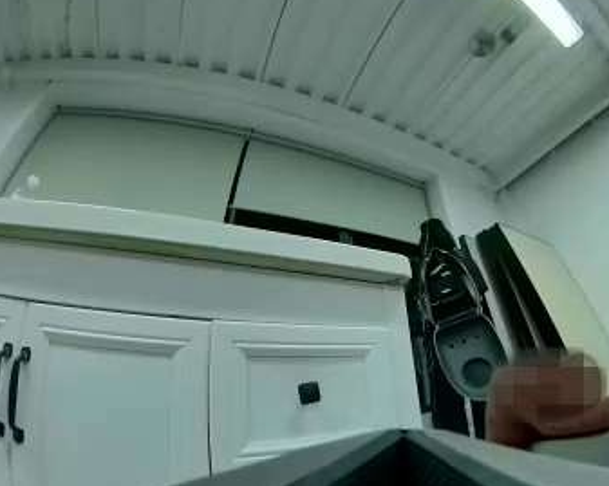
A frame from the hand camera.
depth to the spot at [402, 150]: 242 cm
viewer distance to the spot at [290, 168]: 232 cm
closest between the spot at [479, 103] and the spot at [508, 205]: The spot at [479, 103]
closer one (the spot at [555, 114], the spot at [524, 186]): The spot at [555, 114]
the spot at [300, 181] z distance from camera: 228 cm
